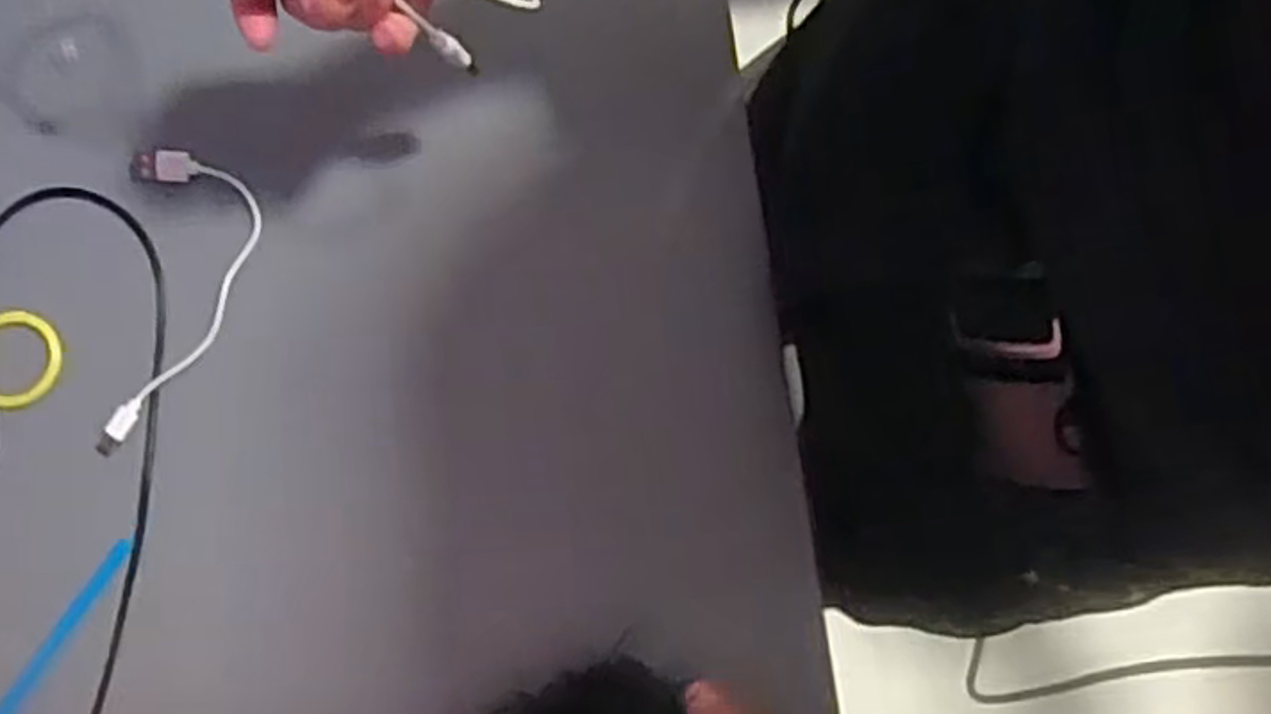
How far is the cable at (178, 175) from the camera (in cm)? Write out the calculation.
Edges: (151, 149), (113, 453)
Real size: about 14.0 cm
Apparent size = sqrt((151 - 113)^2 + (453 - 149)^2) = 306 px
Focal length: about 1060 px
Depth = focal length * real size / apparent size = 1060 * 14.0 / 306 = 48.5 cm
